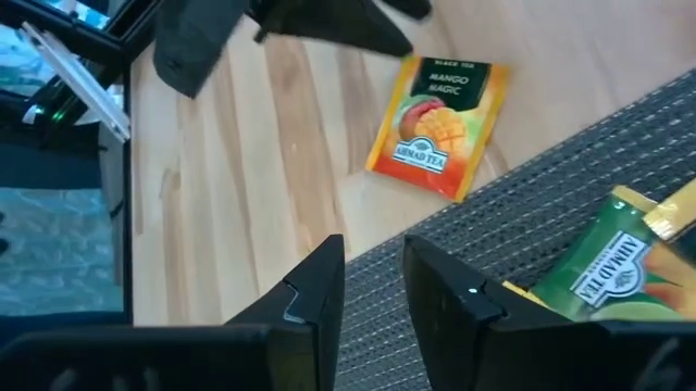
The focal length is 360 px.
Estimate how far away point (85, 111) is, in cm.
51.5
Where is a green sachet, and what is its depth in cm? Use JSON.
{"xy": [608, 266], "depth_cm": 14.3}
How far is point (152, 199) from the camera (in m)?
0.373
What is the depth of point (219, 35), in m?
0.125
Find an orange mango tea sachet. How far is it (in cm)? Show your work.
Location: (435, 124)
Edge pixels: (415, 185), (460, 61)
Size in the image = sqrt((460 - 415)^2 + (185 - 61)^2) = 132 px
True size ≈ 7.4 cm
Distance = focal length * true size / size in the image = 360 * 7.4 / 132 = 20.2 cm
